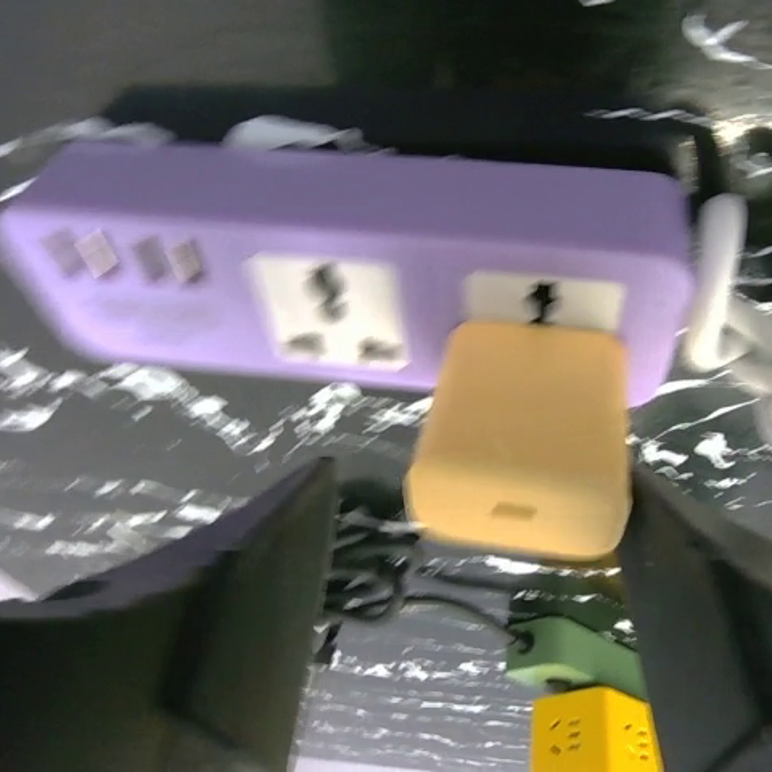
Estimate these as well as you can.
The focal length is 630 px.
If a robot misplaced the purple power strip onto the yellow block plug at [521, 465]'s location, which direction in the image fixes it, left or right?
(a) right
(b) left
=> b
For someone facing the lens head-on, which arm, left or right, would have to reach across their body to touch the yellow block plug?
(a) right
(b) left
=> a
